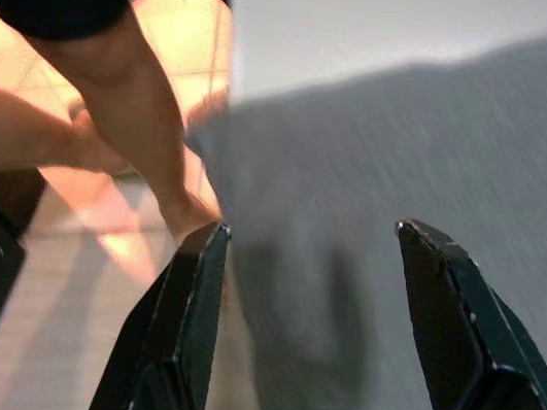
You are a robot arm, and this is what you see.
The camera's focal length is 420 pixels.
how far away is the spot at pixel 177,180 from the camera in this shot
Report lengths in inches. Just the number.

26.5

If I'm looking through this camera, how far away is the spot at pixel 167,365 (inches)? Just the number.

2.7

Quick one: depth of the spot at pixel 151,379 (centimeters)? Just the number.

6.8

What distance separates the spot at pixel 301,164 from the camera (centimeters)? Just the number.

20.0

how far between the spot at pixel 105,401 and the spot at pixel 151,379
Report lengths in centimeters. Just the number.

0.7

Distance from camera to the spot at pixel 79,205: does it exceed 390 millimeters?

yes

